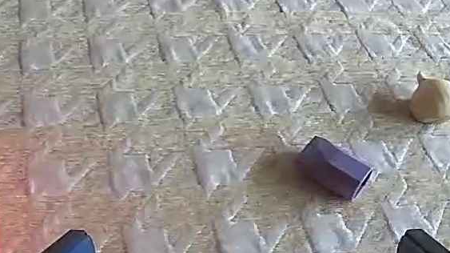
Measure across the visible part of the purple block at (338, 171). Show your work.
Physical size ≈ 3.7 cm
Endpoints: (304, 148), (363, 188)
Apparent size = √((363 − 304)² + (188 − 148)²) = 71 px
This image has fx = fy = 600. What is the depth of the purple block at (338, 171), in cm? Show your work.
Distance = focal length × physical size / apparent size = 600 × 3.7 / 71 = 31.3 cm
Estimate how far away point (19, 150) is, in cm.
29.9
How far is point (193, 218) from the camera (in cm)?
28.5
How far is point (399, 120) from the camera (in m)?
0.344
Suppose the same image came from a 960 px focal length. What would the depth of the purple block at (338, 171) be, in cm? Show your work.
Distance = focal length × physical size / apparent size = 960 × 3.7 / 71 = 50.0 cm
